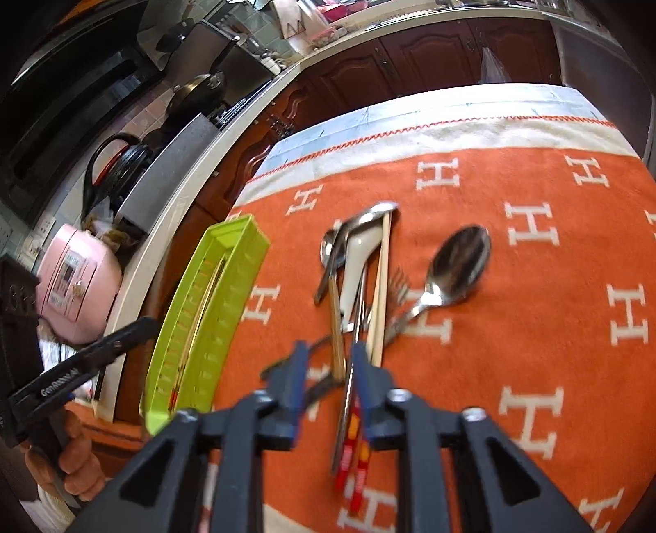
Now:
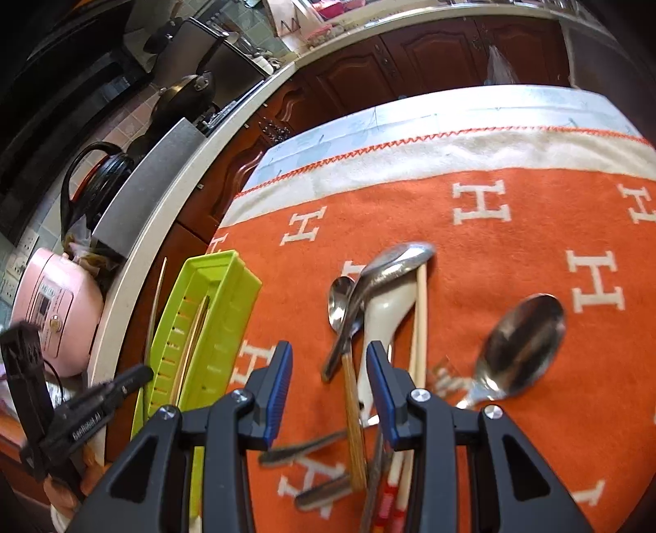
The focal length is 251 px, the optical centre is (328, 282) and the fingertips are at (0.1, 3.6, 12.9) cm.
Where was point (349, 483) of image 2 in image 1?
[332, 381]
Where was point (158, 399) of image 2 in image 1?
[174, 347]
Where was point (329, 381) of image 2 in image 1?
[319, 302]
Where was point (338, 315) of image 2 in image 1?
[327, 253]
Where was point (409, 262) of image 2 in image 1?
[377, 213]
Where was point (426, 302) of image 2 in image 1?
[388, 240]
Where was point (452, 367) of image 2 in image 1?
[410, 283]
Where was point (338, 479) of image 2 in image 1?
[323, 380]
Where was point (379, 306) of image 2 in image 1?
[354, 243]
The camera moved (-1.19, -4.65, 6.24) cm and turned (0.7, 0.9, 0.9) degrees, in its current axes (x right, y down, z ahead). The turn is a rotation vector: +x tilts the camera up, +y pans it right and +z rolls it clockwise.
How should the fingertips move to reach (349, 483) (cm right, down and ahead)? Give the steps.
In image 1: (332, 381)
Lens distortion: too large to triangulate
Depth by eye ≈ 11.7 cm
Right of the camera ≈ 1.3 cm
Down from the camera ≈ 12.3 cm
From the fingertips = (right, down, depth) - fingertips = (1.3, 12.3, 11.7) - (0.1, 3.6, 12.9) = (1.2, 8.7, -1.2) cm
Would closing now pinch that exact spot? no
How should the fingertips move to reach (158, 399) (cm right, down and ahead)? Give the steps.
In image 1: (174, 347)
Lens distortion: too large to triangulate
Depth by eye ≈ 23.0 cm
Right of the camera ≈ -20.9 cm
Down from the camera ≈ 14.4 cm
From the fingertips = (right, down, depth) - fingertips = (-20.9, 14.4, 23.0) - (0.1, 3.6, 12.9) = (-21.0, 10.8, 10.1) cm
Would closing now pinch that exact spot? no
